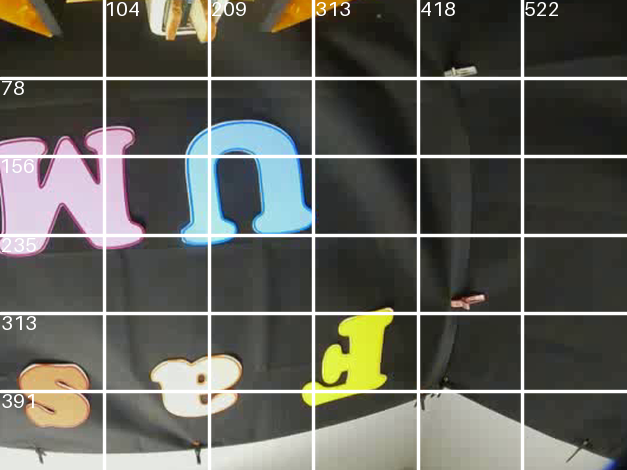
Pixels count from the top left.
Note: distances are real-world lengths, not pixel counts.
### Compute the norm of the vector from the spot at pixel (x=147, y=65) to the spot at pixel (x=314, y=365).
It comes to 36.6 inches.

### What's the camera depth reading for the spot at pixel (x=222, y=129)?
The camera is 30.4 inches from the spot at pixel (x=222, y=129).

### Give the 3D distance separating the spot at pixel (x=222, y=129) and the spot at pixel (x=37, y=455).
That's roughly 48.2 inches.

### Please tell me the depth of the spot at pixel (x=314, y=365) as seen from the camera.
38.7 inches, roughly.

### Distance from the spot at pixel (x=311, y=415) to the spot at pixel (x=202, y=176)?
It's about 32.5 inches.

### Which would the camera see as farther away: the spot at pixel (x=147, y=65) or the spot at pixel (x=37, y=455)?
The spot at pixel (x=37, y=455) is the more distant one.

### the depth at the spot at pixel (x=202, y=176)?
It's roughly 30.4 inches from the lens.

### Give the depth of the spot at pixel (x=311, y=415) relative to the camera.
Looks like 40.5 inches.

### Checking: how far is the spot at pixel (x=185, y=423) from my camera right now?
35.2 inches or so.

